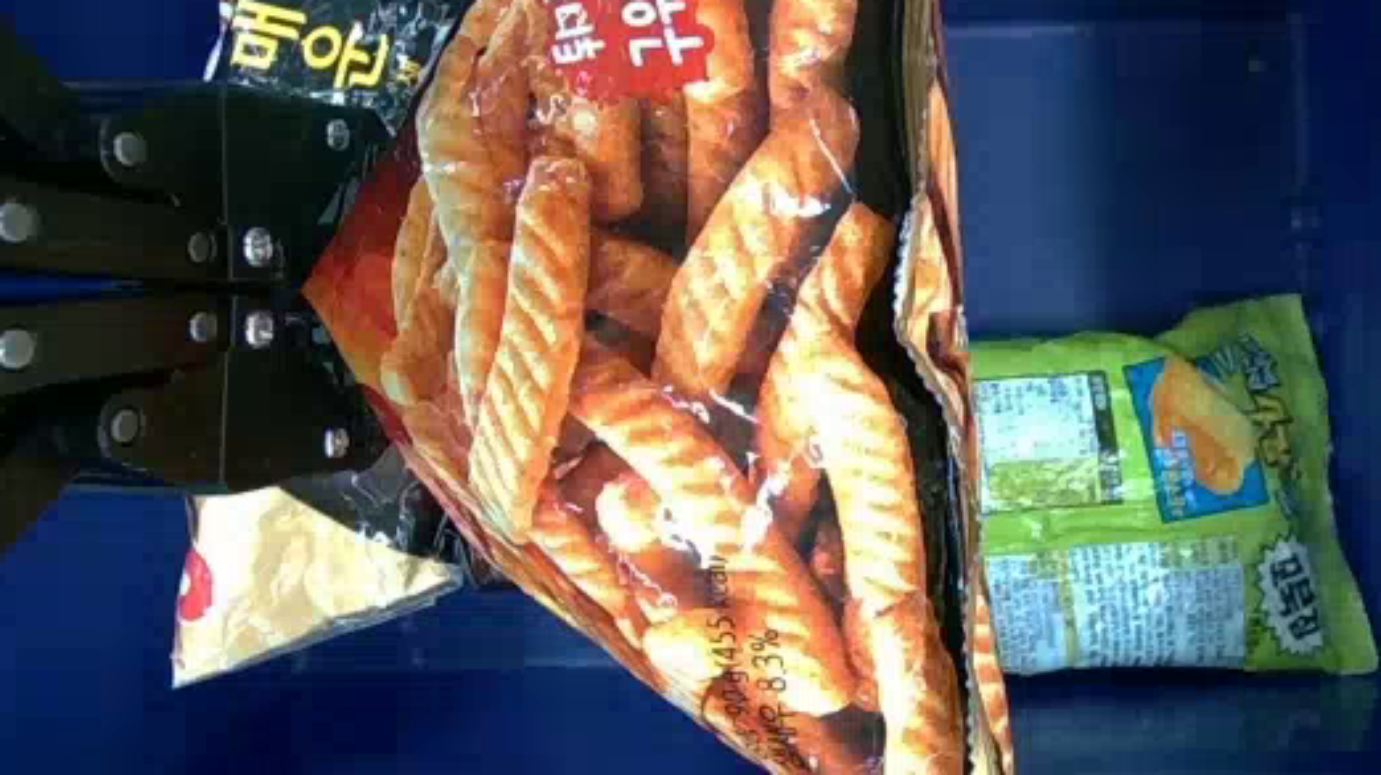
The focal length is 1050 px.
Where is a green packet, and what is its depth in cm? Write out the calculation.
Pixel: (1157, 493)
Edges: (1139, 339), (1189, 666)
Size in the image = √((1189 - 1139)² + (666 - 339)²) = 331 px
Real size ≈ 7.3 cm
Distance = focal length · real size / size in the image = 1050 · 7.3 / 331 = 23.2 cm
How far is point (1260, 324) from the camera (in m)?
0.248
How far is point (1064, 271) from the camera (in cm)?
26.0
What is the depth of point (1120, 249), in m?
0.260
